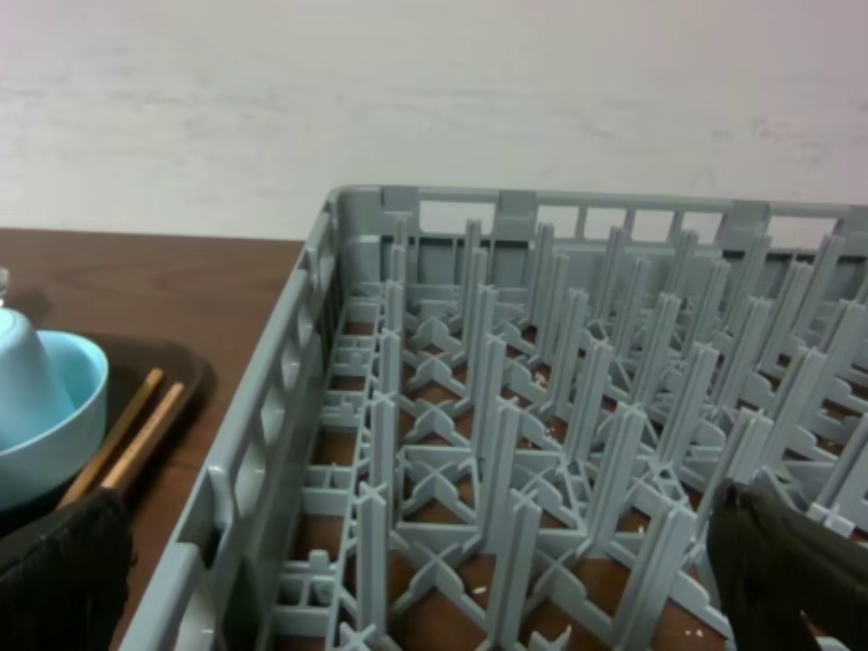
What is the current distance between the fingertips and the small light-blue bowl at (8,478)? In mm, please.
approximately 269 mm
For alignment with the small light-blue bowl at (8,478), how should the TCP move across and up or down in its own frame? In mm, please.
left: 193 mm, down: 113 mm
